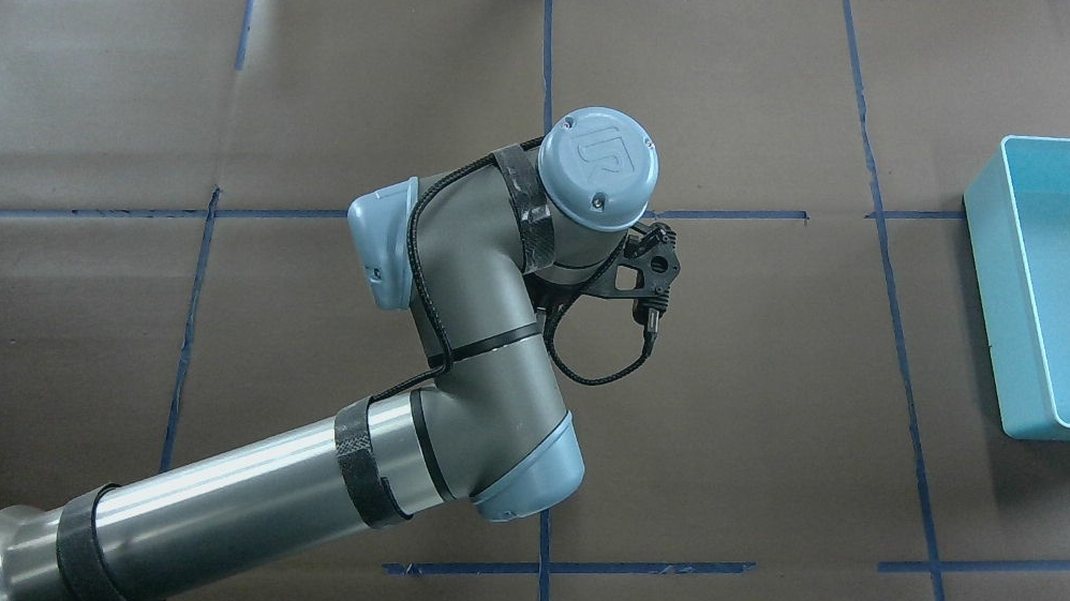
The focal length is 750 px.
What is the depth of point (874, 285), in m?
0.865
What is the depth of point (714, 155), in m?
0.933
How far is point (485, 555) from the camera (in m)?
0.762
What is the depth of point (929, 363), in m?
0.835
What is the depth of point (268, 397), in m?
0.819
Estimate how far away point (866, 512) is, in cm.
78.2
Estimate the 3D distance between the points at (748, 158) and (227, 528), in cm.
72.2
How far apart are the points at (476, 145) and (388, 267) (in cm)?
51.9
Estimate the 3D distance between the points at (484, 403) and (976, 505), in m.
0.607
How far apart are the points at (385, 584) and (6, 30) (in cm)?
87.8
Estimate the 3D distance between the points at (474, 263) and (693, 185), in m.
0.523
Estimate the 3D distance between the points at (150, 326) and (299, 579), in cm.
33.7
